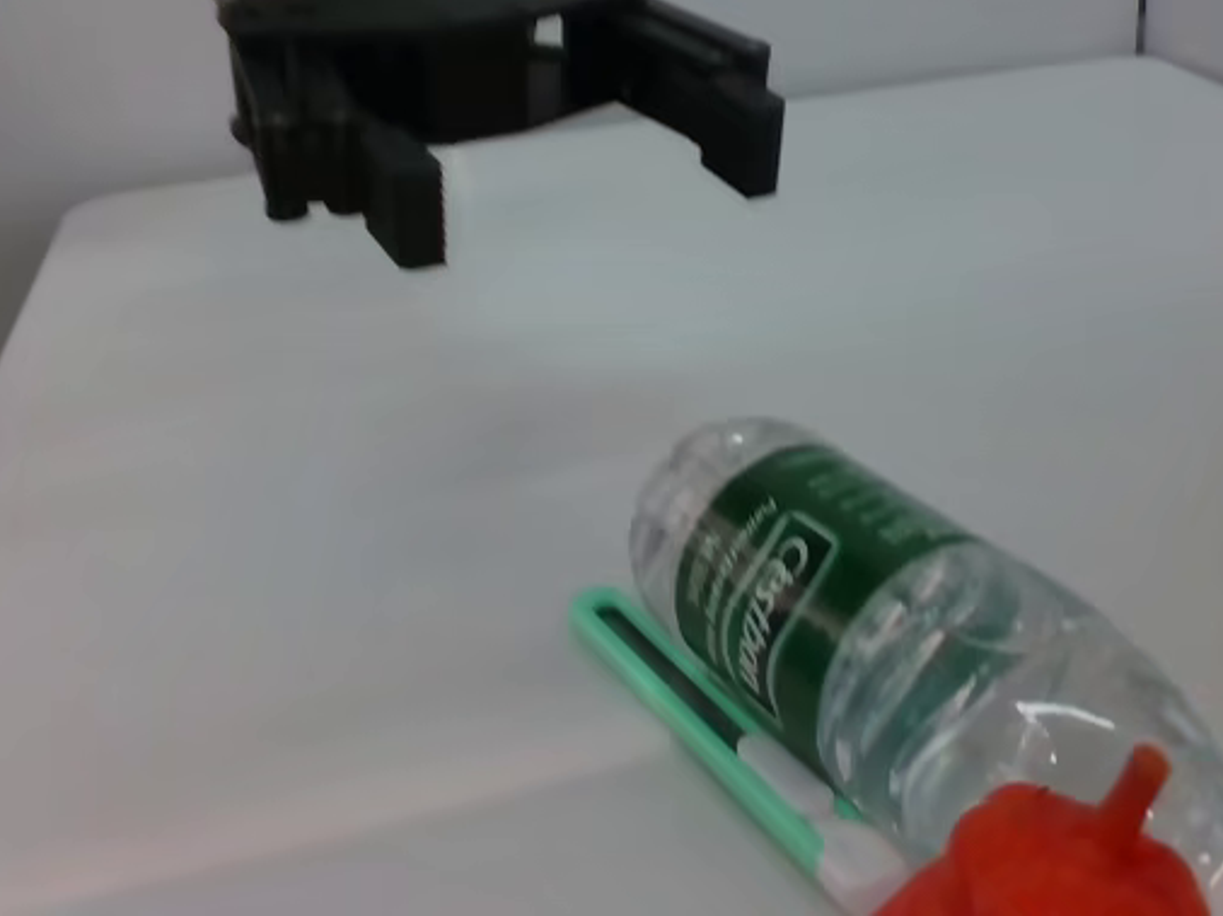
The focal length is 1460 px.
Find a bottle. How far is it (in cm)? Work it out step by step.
Position in the image: (924, 668)
Edge pixels: (883, 830), (1087, 603)
Size in pixels = sqrt((1087 - 883)**2 + (830 - 603)**2) = 305 px
Physical size ~ 6.0 cm
Distance from the camera = focal length * physical size / size in pixels = 1460 * 6.0 / 305 = 28.7 cm
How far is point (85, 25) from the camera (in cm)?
71.9
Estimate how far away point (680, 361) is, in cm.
52.4
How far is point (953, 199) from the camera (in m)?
0.66
